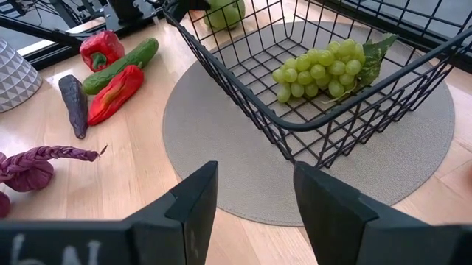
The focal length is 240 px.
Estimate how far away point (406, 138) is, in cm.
24.2
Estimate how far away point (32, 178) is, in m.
0.296
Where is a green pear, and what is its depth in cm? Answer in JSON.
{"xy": [217, 24], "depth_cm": 41.8}
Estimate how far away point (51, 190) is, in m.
0.309
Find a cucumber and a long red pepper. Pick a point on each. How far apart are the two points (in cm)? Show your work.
Cucumber: pixel (140, 55), depth ≈ 44.1 cm
Long red pepper: pixel (123, 85), depth ≈ 39.1 cm
Difference in the image plane ≈ 6.7 cm
Depth difference = 44.1 − 39.1 = 5.0 cm
Distance = √(difference in the image plane² + depth difference²) = √(6.7² + 5.0²) = 8.4 cm
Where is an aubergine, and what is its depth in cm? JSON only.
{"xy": [74, 96], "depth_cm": 40.0}
